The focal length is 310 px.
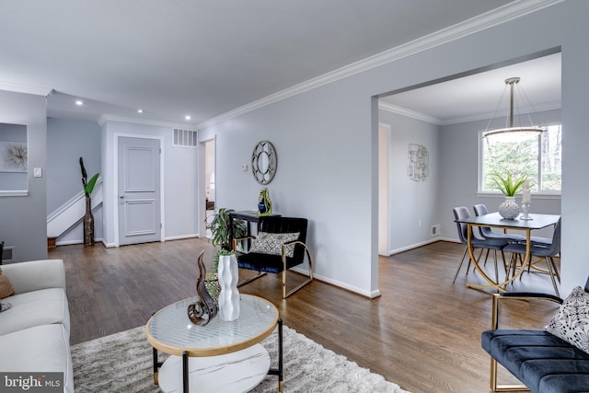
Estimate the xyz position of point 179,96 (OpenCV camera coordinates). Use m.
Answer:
(-1.72, -1.49, 4.55)

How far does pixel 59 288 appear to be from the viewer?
7.82 ft

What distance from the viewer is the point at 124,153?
19.6 feet

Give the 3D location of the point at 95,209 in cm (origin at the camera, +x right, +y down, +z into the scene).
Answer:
(-423, 27, 649)

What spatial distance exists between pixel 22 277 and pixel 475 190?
6848 mm

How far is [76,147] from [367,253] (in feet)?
20.8

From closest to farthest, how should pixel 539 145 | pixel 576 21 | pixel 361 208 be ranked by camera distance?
pixel 576 21, pixel 361 208, pixel 539 145

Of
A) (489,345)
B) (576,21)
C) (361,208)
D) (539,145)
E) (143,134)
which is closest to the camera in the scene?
(489,345)

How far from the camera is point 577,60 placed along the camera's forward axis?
2.00 m

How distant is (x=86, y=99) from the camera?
187 inches

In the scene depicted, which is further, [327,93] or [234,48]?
[327,93]

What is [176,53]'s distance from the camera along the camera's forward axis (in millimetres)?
3039

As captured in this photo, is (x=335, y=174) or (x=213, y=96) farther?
(x=213, y=96)

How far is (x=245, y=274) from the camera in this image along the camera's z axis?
423 centimetres

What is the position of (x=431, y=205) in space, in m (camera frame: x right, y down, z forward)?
(2.80, 0.19, 6.28)

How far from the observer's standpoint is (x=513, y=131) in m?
3.84

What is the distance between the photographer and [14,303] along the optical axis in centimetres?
204

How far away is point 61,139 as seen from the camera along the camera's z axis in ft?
20.3

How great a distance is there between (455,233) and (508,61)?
4.58m

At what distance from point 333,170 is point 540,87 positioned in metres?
3.21

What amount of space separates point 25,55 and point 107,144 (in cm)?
289

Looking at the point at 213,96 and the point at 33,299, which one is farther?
the point at 213,96

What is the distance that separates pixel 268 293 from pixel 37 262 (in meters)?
2.12
